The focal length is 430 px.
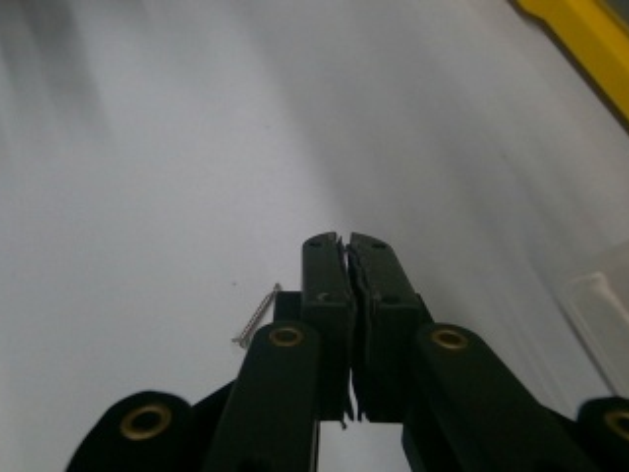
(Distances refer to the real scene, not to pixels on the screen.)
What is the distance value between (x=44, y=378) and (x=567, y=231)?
216 mm

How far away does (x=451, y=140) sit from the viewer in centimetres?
18.8

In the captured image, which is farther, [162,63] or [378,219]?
[162,63]

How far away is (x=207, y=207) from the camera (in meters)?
0.184

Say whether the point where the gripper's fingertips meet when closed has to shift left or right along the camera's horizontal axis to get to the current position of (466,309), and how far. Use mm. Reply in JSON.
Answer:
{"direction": "right", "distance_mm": 53}

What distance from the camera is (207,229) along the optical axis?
0.593 feet

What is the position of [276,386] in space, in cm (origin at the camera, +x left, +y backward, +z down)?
(0.5, -5.9, 2.1)

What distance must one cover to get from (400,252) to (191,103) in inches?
4.69

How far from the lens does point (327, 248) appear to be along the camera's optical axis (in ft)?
0.326

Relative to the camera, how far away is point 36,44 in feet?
0.712

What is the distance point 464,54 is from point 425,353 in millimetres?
177

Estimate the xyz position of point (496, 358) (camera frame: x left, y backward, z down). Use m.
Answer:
(-0.027, -0.065, 0.019)

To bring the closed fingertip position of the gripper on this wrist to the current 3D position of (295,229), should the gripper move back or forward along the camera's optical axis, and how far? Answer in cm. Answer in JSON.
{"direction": "forward", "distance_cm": 6.6}

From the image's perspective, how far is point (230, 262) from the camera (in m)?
0.176

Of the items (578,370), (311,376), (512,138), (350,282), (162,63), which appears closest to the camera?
(311,376)

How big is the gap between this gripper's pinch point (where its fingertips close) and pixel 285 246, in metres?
0.066

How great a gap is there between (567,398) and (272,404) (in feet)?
0.466

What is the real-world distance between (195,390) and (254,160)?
0.323 feet

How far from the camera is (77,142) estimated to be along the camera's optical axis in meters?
0.197

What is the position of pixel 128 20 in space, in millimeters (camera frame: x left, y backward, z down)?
(97, -219, -113)

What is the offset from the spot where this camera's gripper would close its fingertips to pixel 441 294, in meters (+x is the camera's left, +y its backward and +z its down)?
(-0.044, -0.055, 0.016)

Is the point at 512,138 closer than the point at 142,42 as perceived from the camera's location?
Yes

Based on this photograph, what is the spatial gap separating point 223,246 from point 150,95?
87 millimetres

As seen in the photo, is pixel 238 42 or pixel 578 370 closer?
pixel 578 370

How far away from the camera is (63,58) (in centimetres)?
21.3

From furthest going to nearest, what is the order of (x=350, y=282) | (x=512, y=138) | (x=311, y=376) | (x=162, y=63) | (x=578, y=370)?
(x=162, y=63)
(x=512, y=138)
(x=578, y=370)
(x=350, y=282)
(x=311, y=376)

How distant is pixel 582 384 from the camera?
0.156m
